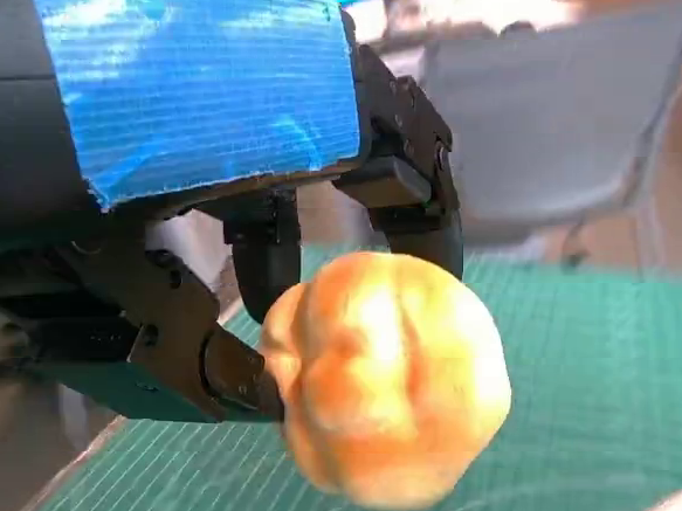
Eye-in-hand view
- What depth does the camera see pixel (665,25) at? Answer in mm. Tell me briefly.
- Around 734 mm.
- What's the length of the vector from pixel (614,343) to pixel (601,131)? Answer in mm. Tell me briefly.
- Roughly 717 mm in a straight line.
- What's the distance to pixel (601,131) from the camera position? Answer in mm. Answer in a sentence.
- Pixel (601,131) sits about 832 mm away.
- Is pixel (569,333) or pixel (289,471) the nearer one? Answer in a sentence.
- Pixel (289,471) is closer to the camera.
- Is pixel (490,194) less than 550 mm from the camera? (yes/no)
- no
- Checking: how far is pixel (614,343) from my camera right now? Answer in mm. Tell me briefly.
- About 259 mm.
